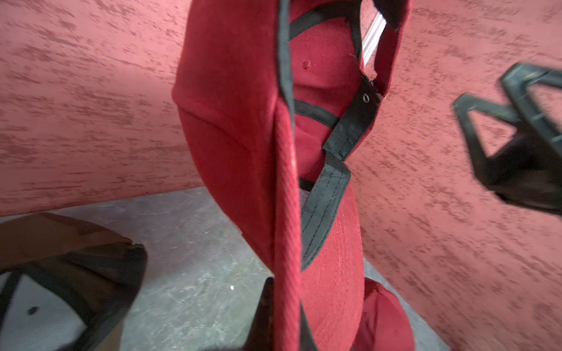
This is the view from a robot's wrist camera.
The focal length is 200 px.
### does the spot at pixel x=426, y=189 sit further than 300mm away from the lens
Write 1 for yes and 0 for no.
1

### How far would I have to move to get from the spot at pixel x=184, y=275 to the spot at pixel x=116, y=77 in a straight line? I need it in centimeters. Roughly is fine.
34cm

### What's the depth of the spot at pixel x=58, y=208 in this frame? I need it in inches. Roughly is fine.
15in

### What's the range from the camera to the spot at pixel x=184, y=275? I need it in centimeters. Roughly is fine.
38cm

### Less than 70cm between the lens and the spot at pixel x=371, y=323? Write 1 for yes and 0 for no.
1

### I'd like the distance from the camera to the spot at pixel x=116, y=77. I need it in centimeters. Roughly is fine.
31cm

